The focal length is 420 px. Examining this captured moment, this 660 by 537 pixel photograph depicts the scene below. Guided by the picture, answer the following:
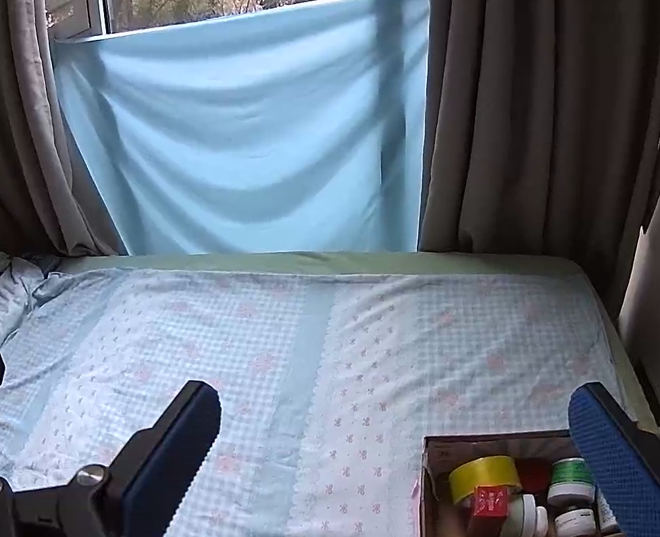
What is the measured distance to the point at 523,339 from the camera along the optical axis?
26.36 inches

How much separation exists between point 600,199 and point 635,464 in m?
0.95

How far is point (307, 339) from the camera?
29.90 inches

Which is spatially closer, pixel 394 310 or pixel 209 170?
pixel 394 310

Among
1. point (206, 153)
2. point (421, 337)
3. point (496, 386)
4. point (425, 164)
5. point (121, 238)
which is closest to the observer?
point (496, 386)

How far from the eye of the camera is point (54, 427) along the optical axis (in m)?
0.64

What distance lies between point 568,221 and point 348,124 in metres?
0.60

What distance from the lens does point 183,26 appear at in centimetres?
95.0

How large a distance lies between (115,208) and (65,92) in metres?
0.41

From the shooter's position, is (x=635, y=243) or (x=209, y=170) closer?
(x=635, y=243)

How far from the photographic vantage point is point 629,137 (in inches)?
27.87

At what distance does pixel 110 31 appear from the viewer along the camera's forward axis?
1.07 m

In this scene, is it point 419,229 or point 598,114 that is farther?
point 419,229

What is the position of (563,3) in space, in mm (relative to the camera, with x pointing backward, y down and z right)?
(-639, -559, 461)

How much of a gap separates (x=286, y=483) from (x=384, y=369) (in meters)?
0.25

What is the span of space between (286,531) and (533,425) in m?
0.39

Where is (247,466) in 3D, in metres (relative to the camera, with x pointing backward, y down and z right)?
(-0.565, 0.291, -0.131)

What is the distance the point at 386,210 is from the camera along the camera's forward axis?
1125 millimetres

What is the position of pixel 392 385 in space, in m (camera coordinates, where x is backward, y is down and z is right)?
(-0.645, 0.188, 0.096)

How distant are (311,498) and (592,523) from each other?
14.55 inches

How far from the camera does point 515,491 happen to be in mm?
409

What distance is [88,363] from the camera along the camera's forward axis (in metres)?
0.77

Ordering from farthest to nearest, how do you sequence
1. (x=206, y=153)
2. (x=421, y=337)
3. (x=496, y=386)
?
(x=206, y=153) > (x=421, y=337) > (x=496, y=386)
